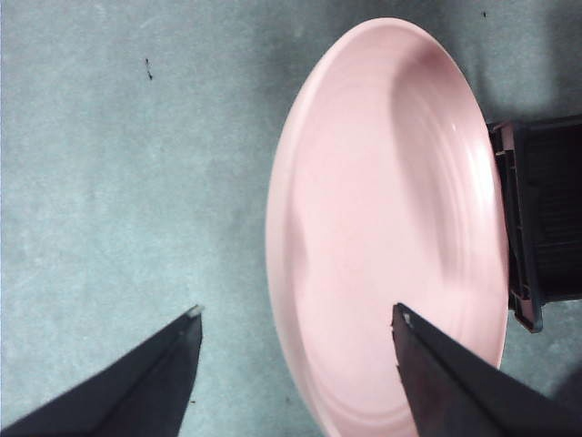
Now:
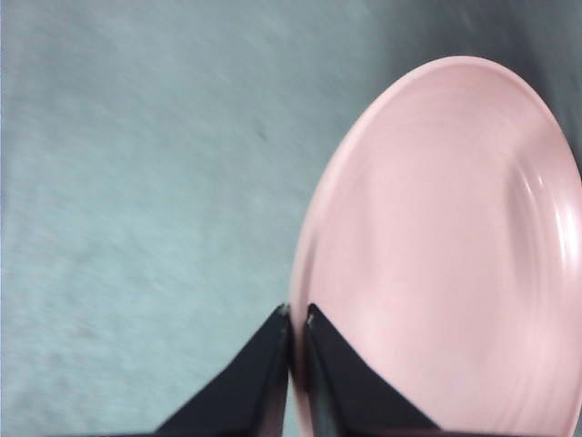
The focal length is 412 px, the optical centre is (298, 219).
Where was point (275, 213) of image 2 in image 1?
[174, 166]
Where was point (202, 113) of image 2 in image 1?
[73, 50]
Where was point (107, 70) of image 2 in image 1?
out of view
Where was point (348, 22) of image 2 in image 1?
out of view
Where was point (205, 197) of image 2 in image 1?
[88, 151]
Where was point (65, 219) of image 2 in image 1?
out of view
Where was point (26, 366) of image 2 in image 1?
out of view
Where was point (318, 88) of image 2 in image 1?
[212, 18]
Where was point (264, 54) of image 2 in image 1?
out of view
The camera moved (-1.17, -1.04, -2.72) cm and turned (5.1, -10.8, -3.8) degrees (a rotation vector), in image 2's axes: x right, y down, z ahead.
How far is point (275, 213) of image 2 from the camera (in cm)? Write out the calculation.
In image 1: (174, 166)
Lens distortion: small
Corrected for the turn = (174, 166) rotated by (-5.1, 10.8, 3.8) degrees = (258, 199)
Disparity in x = 258 − 275 = -17 px
Pixels from centre = 258 − 298 = -40 px
Depth = (focal length × move right − pixels from centre × move ahead) / disparity = (412 × (-1.17) − (-40) × (-2.72)) / (-17) = (-482.04 − 108.8) / (-17) = -590.84 / (-17) = 34.8 cm
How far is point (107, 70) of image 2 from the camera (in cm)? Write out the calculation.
In image 1: out of view, so can't triangulate
Depth ≈ 41.3 cm
